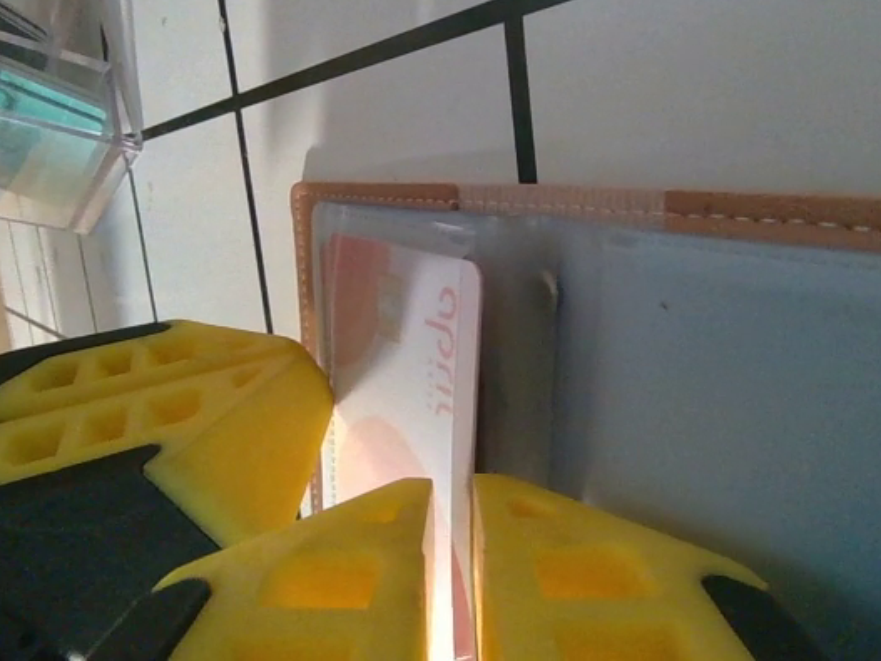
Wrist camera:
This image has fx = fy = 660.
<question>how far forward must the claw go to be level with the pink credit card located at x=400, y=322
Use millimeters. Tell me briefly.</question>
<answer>Looks like 30 mm.</answer>
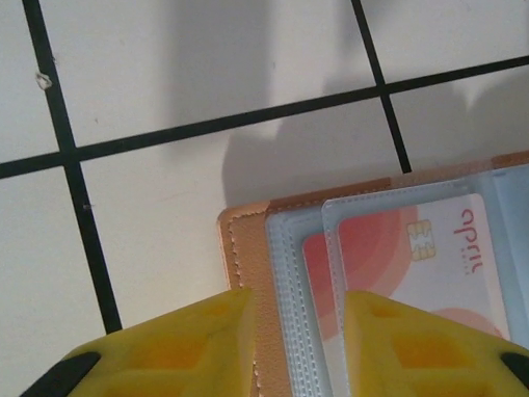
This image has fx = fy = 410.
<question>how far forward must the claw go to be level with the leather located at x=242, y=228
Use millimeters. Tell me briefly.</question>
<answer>Looks like 28 mm.</answer>
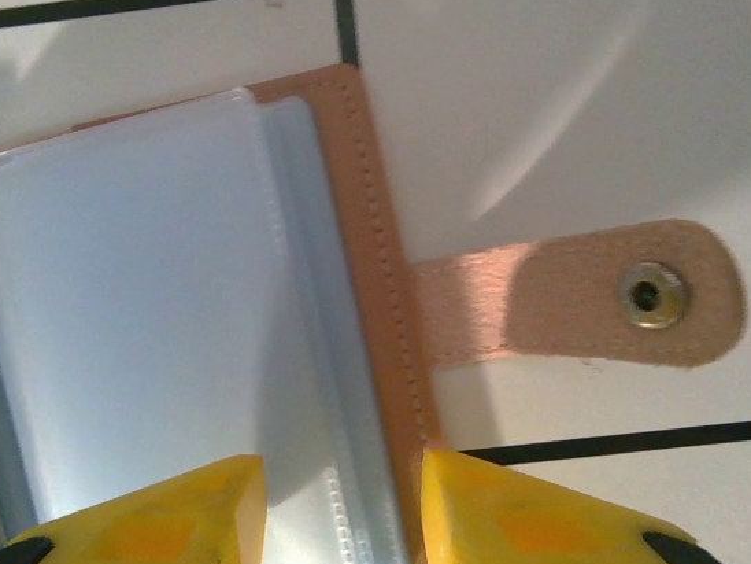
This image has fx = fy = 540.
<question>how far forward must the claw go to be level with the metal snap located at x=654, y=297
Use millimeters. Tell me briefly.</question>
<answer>Looks like 27 mm.</answer>
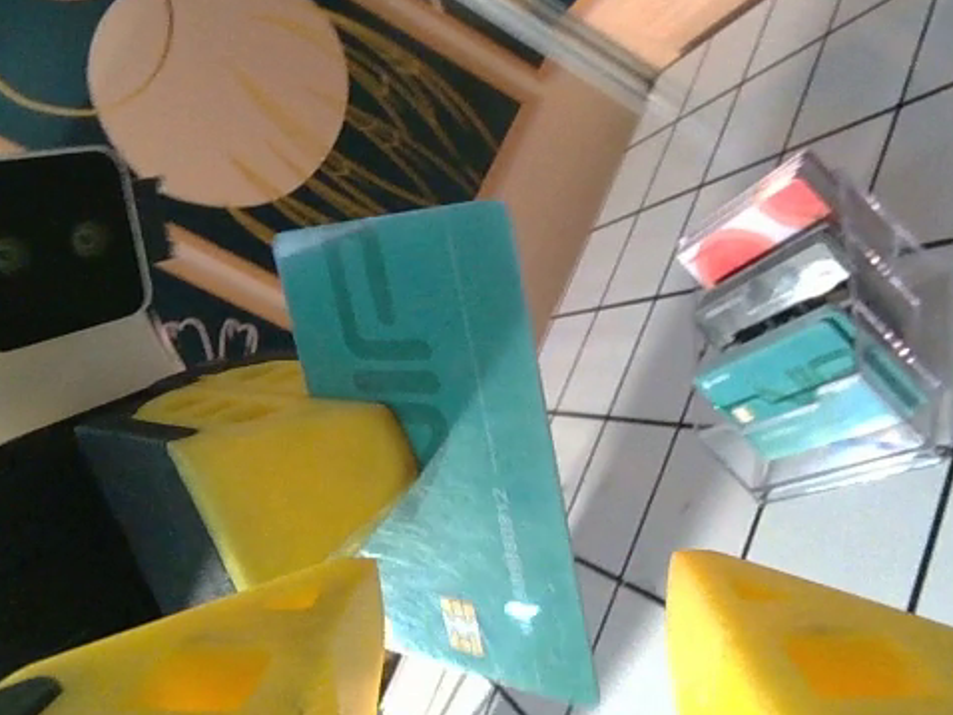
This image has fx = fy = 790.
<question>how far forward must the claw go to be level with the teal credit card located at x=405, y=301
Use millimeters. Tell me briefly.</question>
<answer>Looks like 49 mm.</answer>
